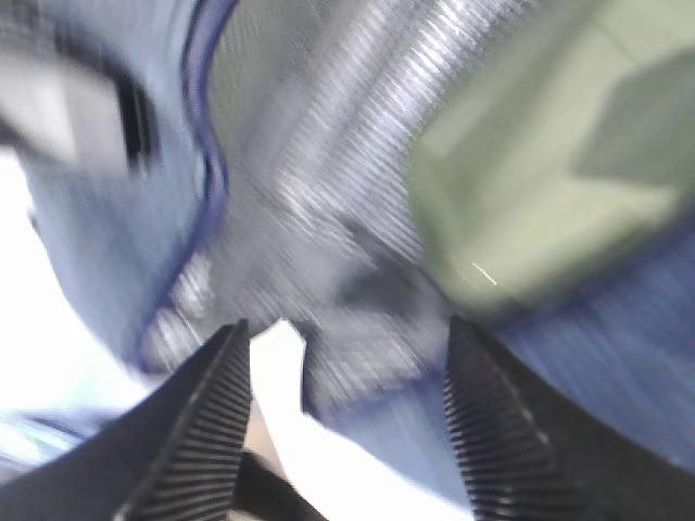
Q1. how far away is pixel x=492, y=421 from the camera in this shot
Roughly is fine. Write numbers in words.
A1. three inches

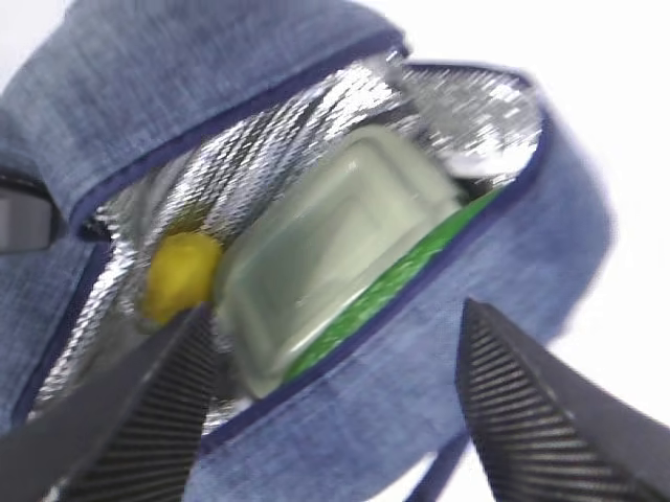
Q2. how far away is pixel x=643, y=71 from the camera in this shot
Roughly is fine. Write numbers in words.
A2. ten inches

